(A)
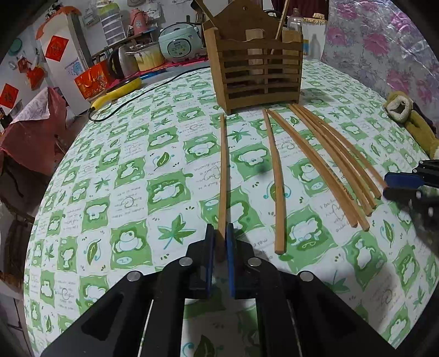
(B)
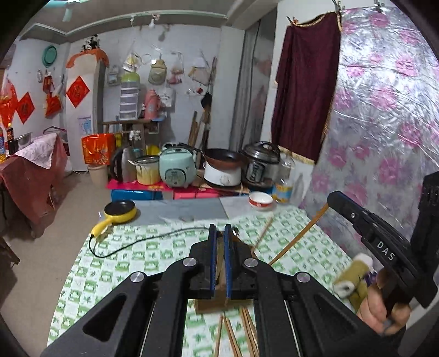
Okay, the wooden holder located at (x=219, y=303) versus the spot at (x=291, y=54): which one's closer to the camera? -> wooden holder located at (x=219, y=303)
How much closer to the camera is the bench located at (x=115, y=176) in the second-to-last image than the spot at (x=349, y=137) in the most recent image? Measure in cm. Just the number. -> 34.5
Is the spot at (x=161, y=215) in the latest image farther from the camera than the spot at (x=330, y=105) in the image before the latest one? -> yes
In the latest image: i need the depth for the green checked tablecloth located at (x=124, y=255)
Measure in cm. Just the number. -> 44.1
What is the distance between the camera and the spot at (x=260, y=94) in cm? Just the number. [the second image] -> 212.7
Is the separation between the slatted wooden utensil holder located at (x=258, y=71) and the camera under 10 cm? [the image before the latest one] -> no
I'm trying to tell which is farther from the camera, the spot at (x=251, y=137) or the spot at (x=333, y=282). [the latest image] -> spot at (x=251, y=137)
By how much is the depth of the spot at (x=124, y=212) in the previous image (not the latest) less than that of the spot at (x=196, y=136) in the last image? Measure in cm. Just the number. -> 217.6
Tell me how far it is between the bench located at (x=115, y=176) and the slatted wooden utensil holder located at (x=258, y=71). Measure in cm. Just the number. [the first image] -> 24.7
